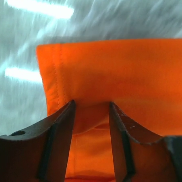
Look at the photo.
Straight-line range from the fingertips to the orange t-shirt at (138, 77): 50 mm.
